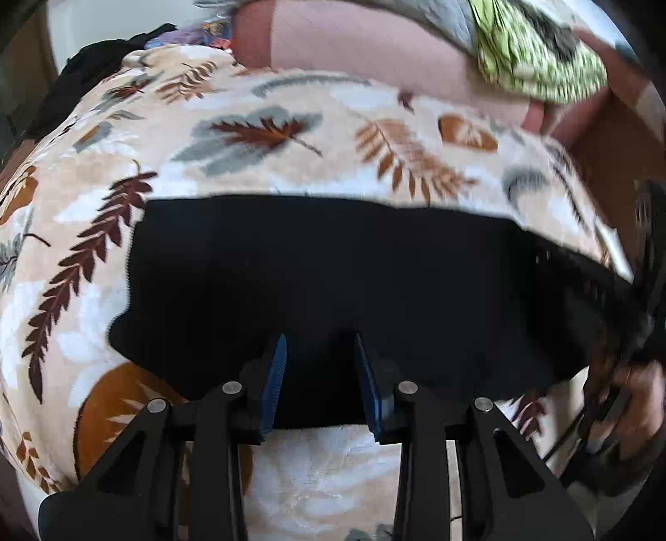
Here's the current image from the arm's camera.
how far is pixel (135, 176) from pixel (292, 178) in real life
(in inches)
6.1 in
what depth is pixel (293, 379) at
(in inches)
4.6 in
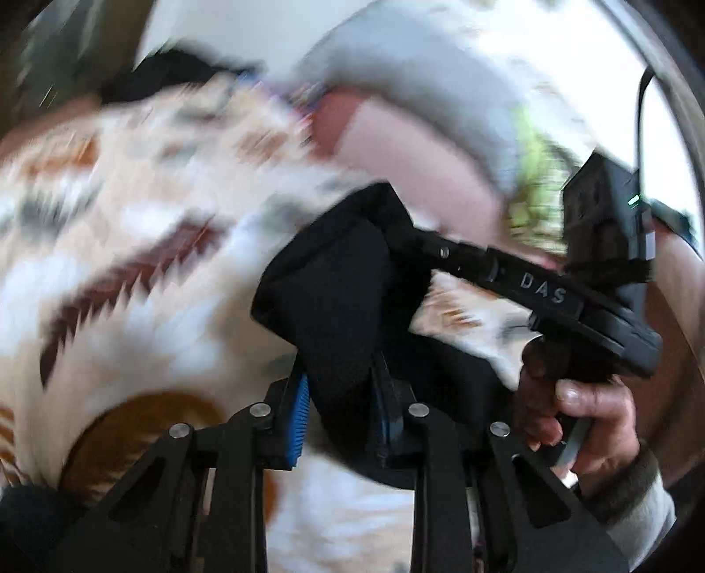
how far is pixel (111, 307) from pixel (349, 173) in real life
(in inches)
18.1 in
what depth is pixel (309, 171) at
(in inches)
16.7 in
